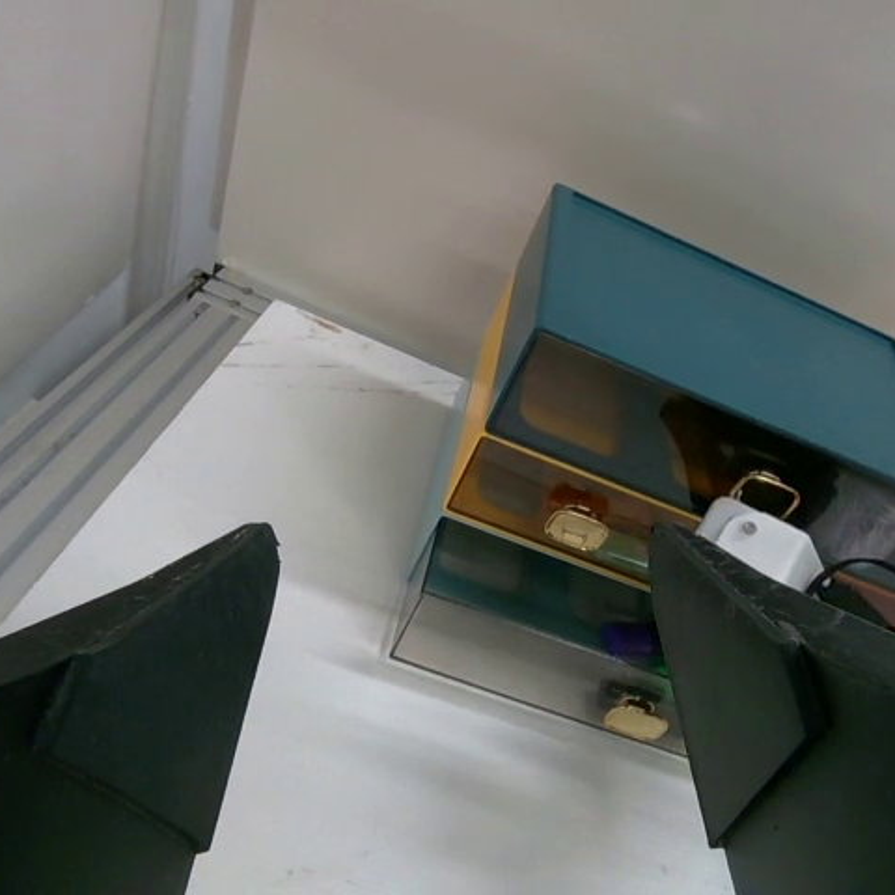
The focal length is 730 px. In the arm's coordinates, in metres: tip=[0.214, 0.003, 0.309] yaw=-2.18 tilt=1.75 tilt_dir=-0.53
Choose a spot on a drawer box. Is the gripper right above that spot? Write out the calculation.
Drawer box: pixel (508, 619)
Going straight down, the gripper lands: below the picture
Offset right in the picture ≈ 0.138 m
Offset up in the picture ≈ 0.233 m
Picture right, in the arm's axes = (cos(yaw), sin(yaw)) = (cos(-2.18), sin(-2.18)) = (-0.572, -0.820)
Picture up, in the arm's axes = (-sin(yaw), cos(yaw)) = (0.820, -0.572)
Move = offset right × picture right + offset up × picture up = 0.138 × (-0.572, -0.820) + 0.233 × (0.820, -0.572) = (0.112, -0.246) m
Target = tip + move = (0.214, 0.003) + (0.112, -0.246) = (0.326, -0.243) m
Distance to move = √(0.112² + (-0.246)²) = 0.270 m
Lined up (within 0.02 m)? 0.270 ≥ 0.02, so no
